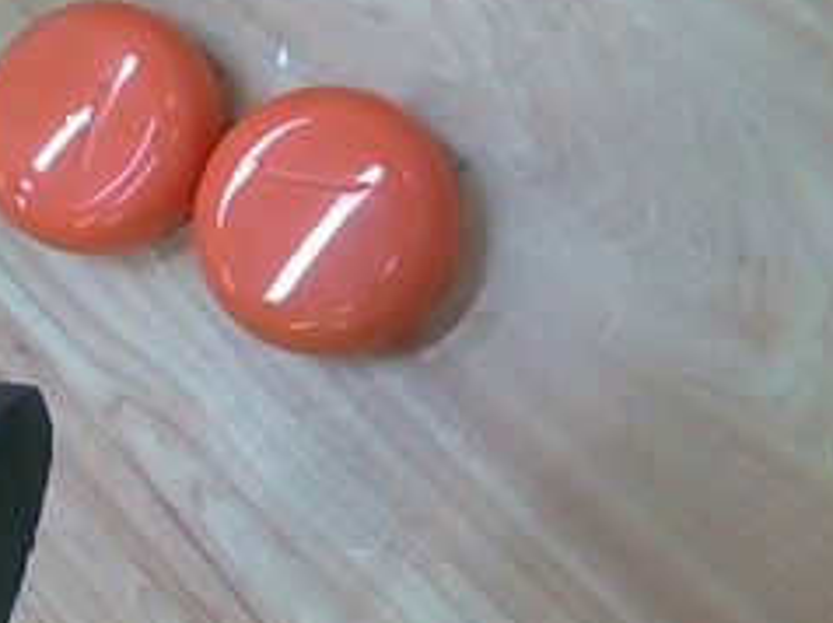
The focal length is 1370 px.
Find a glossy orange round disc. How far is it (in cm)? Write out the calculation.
Pixel: (99, 106)
Edges: (52, 242), (139, 9)
Size in pixels = sqrt((139 - 52)**2 + (242 - 9)**2) = 249 px
Physical size ~ 4.7 cm
Distance = focal length * physical size / size in pixels = 1370 * 4.7 / 249 = 25.9 cm
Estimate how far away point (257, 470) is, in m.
0.259
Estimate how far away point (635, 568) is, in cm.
24.1
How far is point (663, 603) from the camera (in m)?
0.239
